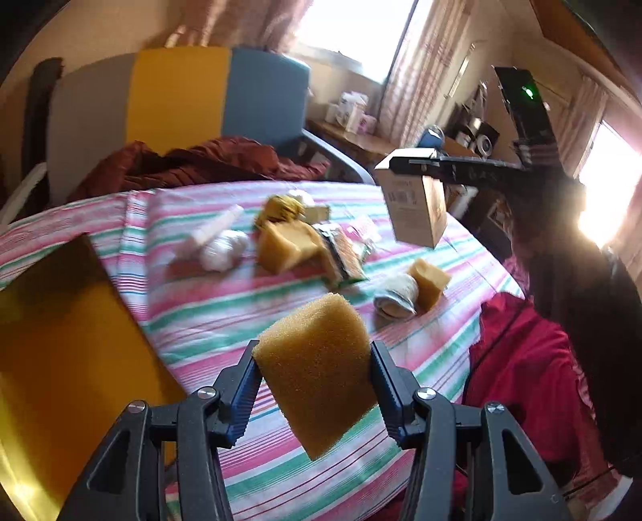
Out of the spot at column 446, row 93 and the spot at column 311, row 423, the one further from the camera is the spot at column 446, row 93.
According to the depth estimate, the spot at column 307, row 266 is 349 mm from the camera.
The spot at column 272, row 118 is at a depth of 850 mm.
